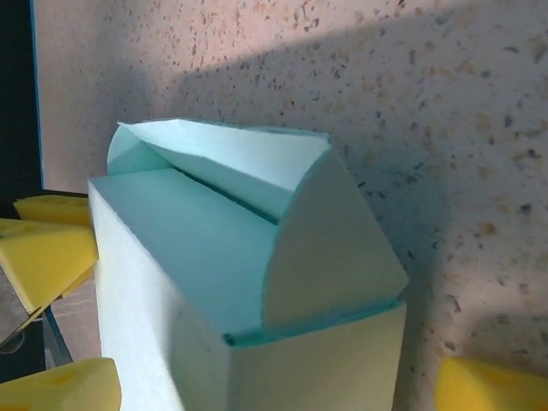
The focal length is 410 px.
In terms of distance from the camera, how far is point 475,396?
0.245 feet

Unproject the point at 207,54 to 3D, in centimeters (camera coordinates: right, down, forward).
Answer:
(-2.9, -6.5, 18.1)

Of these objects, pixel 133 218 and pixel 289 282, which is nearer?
pixel 289 282

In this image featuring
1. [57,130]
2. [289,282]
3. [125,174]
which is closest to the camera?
[289,282]

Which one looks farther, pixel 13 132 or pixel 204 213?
pixel 13 132

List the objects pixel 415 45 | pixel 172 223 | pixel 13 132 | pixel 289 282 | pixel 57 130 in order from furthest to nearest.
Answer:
pixel 13 132, pixel 57 130, pixel 172 223, pixel 415 45, pixel 289 282

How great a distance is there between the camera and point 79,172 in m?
0.392

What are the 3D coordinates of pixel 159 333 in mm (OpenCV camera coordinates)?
(-29, 33, 104)

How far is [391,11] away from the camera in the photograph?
106mm

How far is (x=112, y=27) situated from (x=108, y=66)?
0.088 ft

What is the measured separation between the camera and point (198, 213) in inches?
5.07

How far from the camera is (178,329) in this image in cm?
9.0

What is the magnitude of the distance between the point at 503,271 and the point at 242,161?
0.069 metres

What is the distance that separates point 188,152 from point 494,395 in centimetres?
11.5

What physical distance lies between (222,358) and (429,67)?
7.9 cm

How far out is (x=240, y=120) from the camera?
0.164m

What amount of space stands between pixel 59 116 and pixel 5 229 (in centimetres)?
31.4

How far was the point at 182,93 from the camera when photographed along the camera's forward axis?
0.203 metres

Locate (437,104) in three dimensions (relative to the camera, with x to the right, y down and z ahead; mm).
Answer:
(38, -23, 97)

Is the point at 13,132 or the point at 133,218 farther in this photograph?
the point at 13,132

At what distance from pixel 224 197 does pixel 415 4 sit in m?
0.078

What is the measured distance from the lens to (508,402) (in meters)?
0.067

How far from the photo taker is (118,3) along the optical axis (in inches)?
10.61
